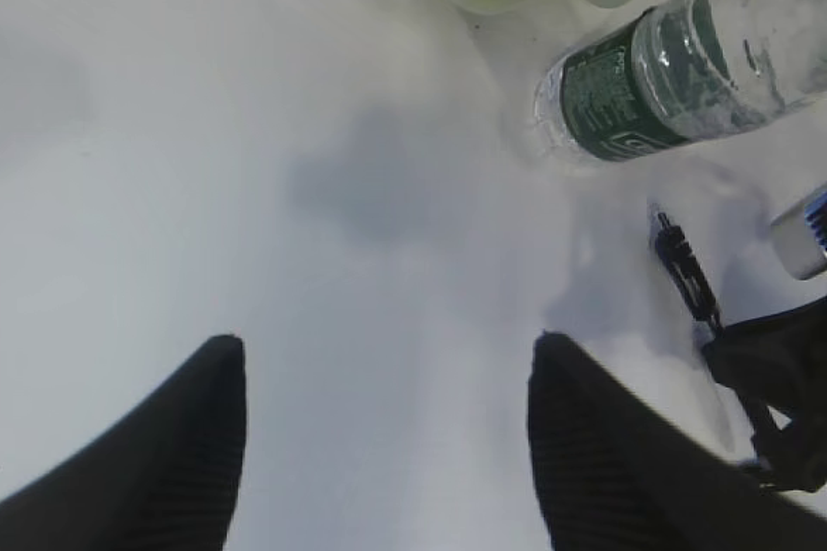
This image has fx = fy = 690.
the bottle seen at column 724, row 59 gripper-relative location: 12.2 centimeters right, then 3.1 centimeters up, then 15.2 centimeters forward
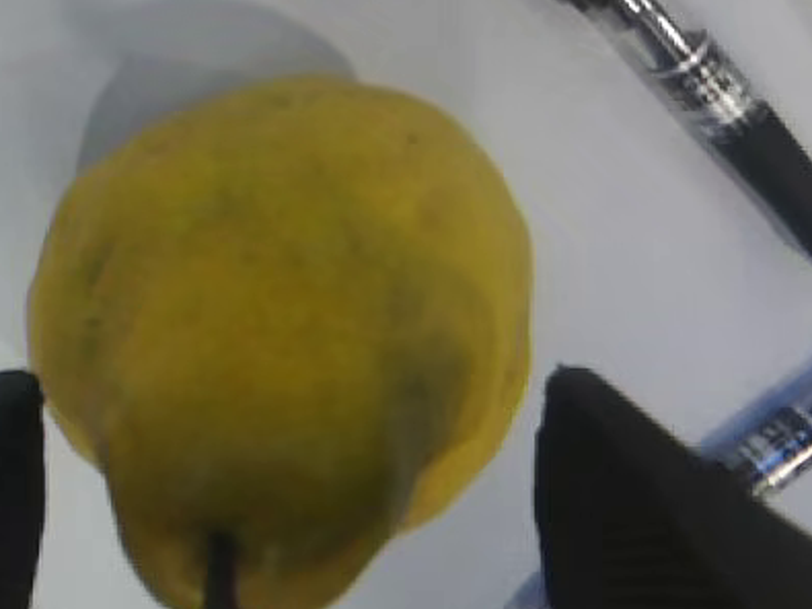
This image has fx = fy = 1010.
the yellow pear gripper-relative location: 0.2 centimeters left, then 2.1 centimeters up, then 0.4 centimeters back
